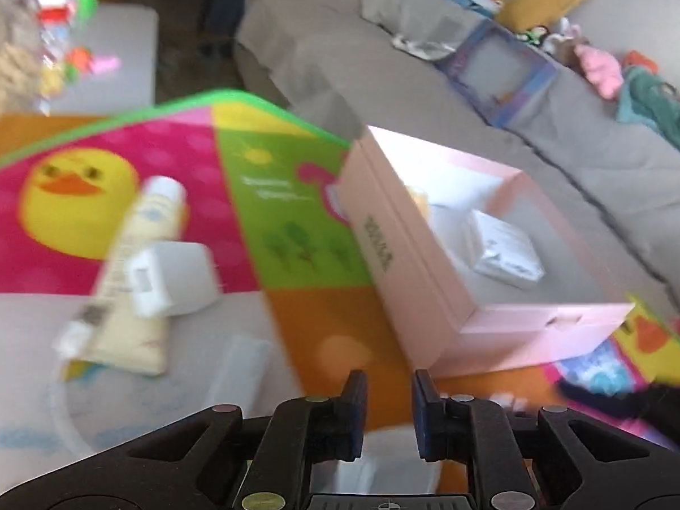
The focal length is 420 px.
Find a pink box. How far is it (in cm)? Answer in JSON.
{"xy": [457, 322], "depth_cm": 23.2}
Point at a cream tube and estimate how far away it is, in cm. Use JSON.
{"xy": [130, 342], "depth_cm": 18.0}
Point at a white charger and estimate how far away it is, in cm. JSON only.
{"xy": [174, 278], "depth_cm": 19.2}
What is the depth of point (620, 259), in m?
0.809
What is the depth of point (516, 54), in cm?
118.7
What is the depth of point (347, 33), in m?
1.244
